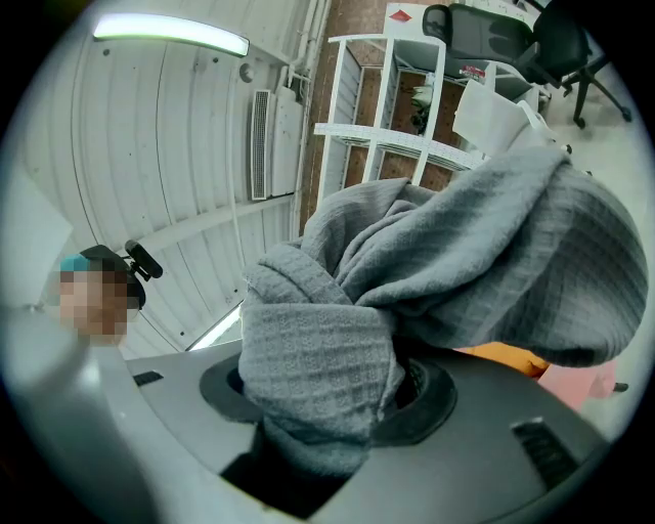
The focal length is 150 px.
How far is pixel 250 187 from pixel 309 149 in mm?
999

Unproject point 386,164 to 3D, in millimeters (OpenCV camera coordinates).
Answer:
(714, -1169, 1653)

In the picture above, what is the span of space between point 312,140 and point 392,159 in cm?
113.2

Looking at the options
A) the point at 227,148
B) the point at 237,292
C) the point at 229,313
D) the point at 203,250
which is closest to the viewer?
the point at 227,148

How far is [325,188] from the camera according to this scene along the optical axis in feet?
5.101

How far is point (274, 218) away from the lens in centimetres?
255.8

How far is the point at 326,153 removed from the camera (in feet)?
4.260

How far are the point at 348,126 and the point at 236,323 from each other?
133.06 inches

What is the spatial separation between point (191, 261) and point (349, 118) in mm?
2463

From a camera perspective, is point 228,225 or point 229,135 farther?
point 228,225

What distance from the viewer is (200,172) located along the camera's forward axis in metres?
1.184

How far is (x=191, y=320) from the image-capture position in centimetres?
164.0

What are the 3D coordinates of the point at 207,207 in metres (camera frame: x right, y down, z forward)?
(-1.346, -0.588, 1.426)

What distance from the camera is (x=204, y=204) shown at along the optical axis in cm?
137.6

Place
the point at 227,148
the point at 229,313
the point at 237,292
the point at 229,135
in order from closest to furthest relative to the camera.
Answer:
the point at 229,135
the point at 227,148
the point at 229,313
the point at 237,292

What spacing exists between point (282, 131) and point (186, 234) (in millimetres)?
1583

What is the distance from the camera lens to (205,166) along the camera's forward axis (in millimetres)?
1201

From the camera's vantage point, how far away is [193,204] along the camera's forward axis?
1.271m

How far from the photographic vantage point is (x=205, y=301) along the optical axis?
5.875 ft

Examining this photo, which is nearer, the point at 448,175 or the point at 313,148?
the point at 448,175

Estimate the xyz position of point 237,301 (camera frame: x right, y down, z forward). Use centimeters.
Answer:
(-155.7, 72.0, 241.9)

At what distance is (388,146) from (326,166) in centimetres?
81.0

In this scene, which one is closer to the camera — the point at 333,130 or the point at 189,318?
the point at 333,130
